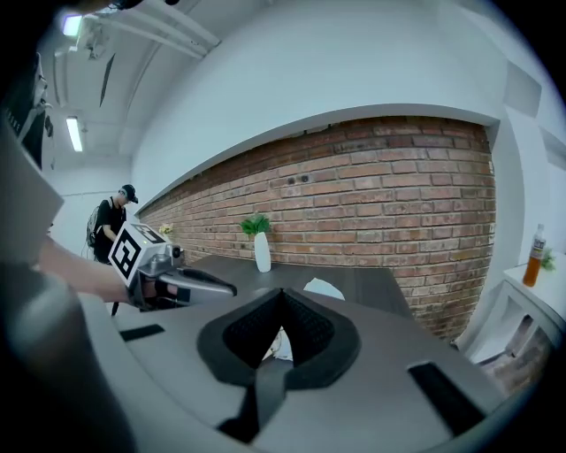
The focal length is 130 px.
Say which is nearer to the lens: the surface at x=273, y=219 or the surface at x=320, y=239. Answer in a sentence. -> The surface at x=273, y=219 and the surface at x=320, y=239 differ in depth, and the closer of them is the surface at x=320, y=239.
Is the surface at x=298, y=150 nearer the camera than the surface at x=201, y=209 is? (Y/N) -> Y
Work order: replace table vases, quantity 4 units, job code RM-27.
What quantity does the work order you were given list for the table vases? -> 4 units
I need to know which is nearer the camera, the spot @ x=324, y=287 or the surface at x=193, y=260. Answer in a sentence. -> Of the two, the spot @ x=324, y=287 and the surface at x=193, y=260, the one nearest the camera is the spot @ x=324, y=287.
How far does the surface at x=280, y=129 lie from the point of view of this shot? Answer in a sentence. -> The distance from the camera to the surface at x=280, y=129 is 54.2 centimetres.
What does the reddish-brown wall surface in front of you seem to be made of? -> Brick
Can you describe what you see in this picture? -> A gripper points toward a dark table with a white vase of greenery against a brick wall, while another hand-held gripper with a black-and-white marker and a person in black are on the left.
